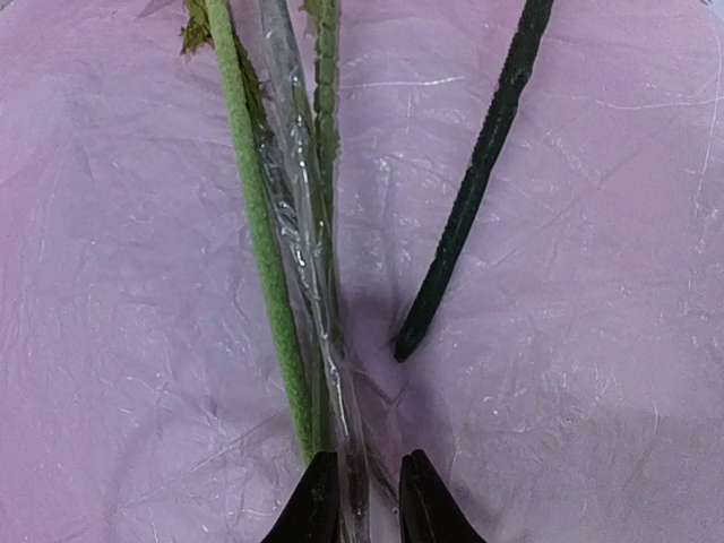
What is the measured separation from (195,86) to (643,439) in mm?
193

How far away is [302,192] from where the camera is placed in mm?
106

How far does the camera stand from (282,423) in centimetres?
10.6

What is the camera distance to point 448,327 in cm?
10.6

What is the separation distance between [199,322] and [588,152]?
0.134 meters

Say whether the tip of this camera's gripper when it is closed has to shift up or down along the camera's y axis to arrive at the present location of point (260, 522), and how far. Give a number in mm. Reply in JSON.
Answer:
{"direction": "down", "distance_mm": 31}

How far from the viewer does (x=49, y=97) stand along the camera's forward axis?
4.46 inches

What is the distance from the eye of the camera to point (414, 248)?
0.108m

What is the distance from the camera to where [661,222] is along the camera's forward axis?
4.02 inches

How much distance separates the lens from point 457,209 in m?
0.104

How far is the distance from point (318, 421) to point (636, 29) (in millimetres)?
188

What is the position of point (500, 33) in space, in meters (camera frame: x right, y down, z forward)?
(0.048, -0.082, 0.111)

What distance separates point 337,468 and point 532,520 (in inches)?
2.92

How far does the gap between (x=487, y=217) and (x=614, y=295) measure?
4.9 cm

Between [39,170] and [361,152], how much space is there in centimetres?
12.9

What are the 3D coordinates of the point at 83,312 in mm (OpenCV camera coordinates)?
(-97, 15, 109)

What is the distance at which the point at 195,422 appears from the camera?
106 mm

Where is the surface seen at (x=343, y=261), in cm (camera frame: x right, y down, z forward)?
(-0.6, -0.2, 10.8)

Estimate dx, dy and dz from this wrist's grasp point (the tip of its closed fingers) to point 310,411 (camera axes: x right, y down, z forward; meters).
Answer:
(-0.016, -0.012, 0.011)

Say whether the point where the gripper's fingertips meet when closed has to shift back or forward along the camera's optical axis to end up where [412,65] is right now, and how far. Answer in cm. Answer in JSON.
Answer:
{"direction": "forward", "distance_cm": 1.8}

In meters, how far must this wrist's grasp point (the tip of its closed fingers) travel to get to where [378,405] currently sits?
0.018

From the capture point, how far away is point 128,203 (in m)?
0.110
